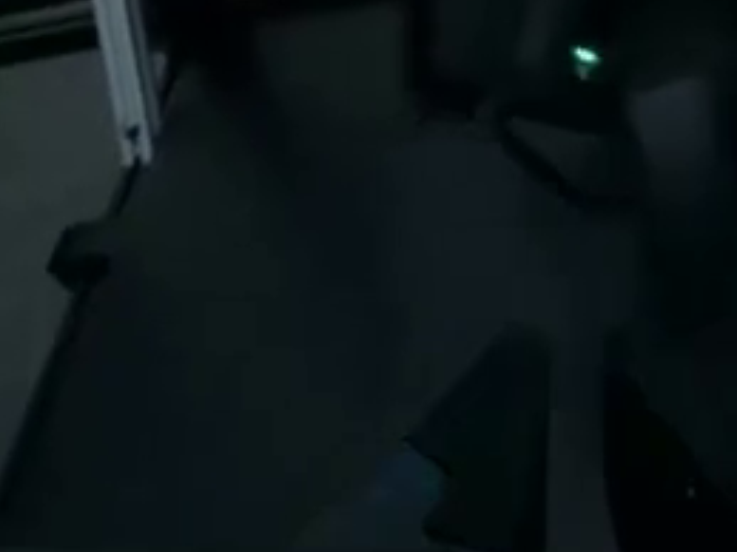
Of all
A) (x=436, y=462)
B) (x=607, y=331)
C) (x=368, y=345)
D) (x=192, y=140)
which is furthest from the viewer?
(x=192, y=140)

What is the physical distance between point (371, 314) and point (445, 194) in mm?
68

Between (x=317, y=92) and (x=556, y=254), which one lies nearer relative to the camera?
(x=556, y=254)

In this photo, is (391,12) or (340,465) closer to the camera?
(340,465)

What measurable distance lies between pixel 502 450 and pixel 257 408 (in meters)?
0.343

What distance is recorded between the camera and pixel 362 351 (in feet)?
1.326

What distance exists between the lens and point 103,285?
0.487m

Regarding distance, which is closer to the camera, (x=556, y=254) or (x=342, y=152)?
(x=556, y=254)

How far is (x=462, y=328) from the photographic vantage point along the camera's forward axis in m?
0.390

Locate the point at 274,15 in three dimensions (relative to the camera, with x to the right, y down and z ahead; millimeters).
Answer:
(-57, -161, 569)

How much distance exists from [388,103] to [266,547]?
0.232 meters

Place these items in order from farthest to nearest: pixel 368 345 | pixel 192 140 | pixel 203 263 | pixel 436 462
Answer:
1. pixel 192 140
2. pixel 203 263
3. pixel 368 345
4. pixel 436 462

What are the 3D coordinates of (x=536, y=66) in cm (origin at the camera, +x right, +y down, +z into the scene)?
(4.4, -5.5, 23.6)

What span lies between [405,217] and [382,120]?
69 millimetres

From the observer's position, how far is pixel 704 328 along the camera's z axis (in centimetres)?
34.8

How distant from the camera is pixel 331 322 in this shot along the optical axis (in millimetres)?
419

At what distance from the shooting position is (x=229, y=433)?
1.334 feet

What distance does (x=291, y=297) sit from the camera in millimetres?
436

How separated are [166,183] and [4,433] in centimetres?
14.8

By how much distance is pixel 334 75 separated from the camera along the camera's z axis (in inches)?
20.23

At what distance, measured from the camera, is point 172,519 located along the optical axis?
395 millimetres

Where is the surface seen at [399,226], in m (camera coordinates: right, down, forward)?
(0.015, -0.024, 0.436)
